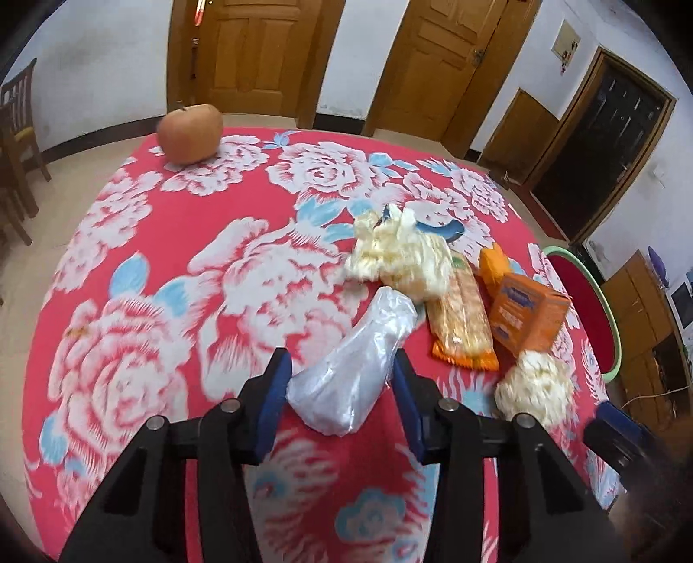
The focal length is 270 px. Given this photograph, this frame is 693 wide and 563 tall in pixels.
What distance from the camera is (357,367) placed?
108 millimetres

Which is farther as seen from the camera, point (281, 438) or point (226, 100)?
point (226, 100)

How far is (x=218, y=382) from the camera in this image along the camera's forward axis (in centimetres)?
12.2

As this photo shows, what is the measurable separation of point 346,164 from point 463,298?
19.7 cm

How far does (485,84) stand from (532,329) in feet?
7.65

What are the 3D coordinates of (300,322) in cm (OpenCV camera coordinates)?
(-2.6, 2.1, 15.6)

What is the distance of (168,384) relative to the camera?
11.2 centimetres

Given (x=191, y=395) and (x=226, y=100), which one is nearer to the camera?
(x=191, y=395)

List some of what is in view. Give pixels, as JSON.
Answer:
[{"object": "crumpled clear plastic bag", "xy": [351, 372]}]

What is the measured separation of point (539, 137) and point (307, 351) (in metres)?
2.89

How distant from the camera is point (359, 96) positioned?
4.644 feet

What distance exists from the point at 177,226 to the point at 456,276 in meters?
0.21

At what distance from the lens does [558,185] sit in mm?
1901

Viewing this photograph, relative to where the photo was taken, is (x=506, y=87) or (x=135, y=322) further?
(x=506, y=87)

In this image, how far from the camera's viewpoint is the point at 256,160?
0.814 feet

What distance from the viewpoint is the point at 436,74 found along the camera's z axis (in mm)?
1489

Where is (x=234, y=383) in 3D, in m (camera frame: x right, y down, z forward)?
(-0.057, 0.050, 0.125)

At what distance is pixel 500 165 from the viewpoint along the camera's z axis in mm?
2069
